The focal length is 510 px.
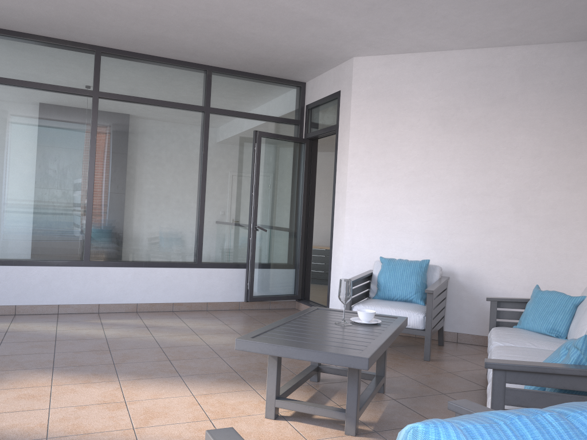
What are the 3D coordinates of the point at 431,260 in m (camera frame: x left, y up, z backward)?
(-1.39, -0.41, -5.10)

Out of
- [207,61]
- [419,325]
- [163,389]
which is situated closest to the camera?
[163,389]

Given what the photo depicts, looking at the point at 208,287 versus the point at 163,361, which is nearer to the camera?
the point at 163,361

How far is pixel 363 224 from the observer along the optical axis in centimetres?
536

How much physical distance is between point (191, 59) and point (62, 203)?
2.15 meters

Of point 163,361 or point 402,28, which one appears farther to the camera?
point 402,28

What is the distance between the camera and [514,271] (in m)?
4.83

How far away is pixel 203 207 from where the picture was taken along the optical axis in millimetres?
6013

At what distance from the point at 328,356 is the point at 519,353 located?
1.22 m

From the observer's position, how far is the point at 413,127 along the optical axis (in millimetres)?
5201

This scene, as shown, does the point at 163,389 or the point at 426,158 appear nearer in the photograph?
the point at 163,389

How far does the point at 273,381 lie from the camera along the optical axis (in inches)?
111

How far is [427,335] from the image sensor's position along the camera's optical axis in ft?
13.9

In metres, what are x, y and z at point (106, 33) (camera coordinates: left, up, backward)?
(1.88, 1.88, -5.12)

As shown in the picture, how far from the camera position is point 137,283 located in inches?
224

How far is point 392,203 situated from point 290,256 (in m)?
1.61

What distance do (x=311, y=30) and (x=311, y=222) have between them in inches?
98.6

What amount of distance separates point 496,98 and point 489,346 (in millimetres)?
2637

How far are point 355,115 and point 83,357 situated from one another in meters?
3.49

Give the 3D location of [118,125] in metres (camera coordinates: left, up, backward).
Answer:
(1.94, 1.05, -5.64)

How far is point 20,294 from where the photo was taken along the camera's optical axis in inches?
205

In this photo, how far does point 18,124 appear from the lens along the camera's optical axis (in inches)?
206

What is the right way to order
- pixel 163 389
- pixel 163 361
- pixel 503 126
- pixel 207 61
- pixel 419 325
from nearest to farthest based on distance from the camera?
1. pixel 163 389
2. pixel 163 361
3. pixel 419 325
4. pixel 503 126
5. pixel 207 61
